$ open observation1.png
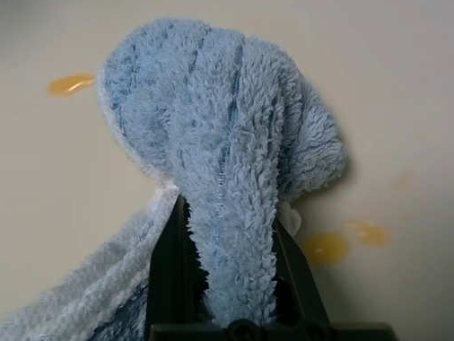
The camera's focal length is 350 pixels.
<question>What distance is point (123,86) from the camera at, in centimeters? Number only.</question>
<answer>13.3</answer>
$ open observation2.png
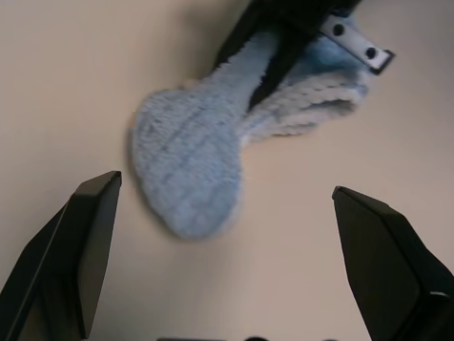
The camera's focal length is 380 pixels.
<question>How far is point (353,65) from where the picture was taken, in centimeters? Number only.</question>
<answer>23.8</answer>
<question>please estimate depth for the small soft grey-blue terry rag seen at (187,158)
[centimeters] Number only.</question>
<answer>22.6</answer>
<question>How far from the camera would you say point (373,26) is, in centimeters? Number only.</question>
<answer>31.0</answer>
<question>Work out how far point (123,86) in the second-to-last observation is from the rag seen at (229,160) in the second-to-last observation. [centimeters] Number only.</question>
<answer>5.6</answer>
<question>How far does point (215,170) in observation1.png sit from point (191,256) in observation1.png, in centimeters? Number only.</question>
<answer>2.7</answer>
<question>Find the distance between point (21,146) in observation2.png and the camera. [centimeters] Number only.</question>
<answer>24.3</answer>
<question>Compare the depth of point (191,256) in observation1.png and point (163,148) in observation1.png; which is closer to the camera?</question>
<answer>point (191,256) in observation1.png</answer>
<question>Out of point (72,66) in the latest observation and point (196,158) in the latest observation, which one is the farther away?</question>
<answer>point (72,66) in the latest observation</answer>
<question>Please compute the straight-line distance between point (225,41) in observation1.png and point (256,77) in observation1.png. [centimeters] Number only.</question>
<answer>2.0</answer>
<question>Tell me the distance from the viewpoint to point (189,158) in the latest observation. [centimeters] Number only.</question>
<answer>22.6</answer>
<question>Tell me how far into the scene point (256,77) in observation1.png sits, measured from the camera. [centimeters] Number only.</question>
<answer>11.8</answer>
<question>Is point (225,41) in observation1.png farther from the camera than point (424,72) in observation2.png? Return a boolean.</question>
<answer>False</answer>
